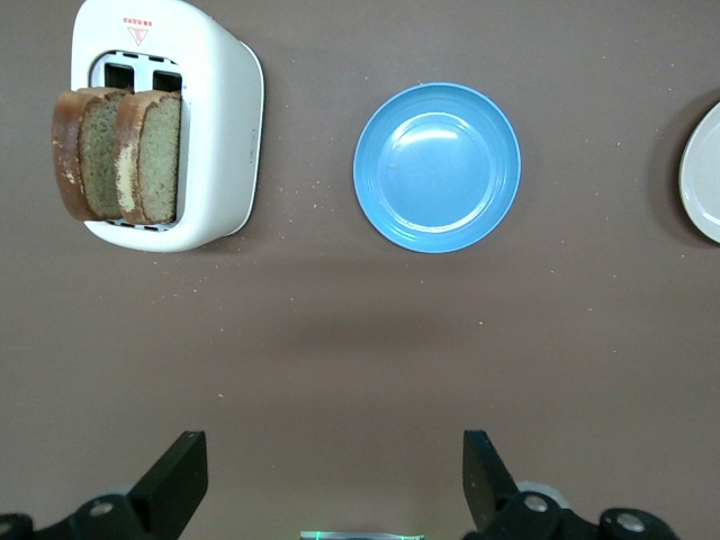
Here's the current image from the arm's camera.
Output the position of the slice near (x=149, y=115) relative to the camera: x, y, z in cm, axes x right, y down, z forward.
(-16.0, -11.9, 32.3)

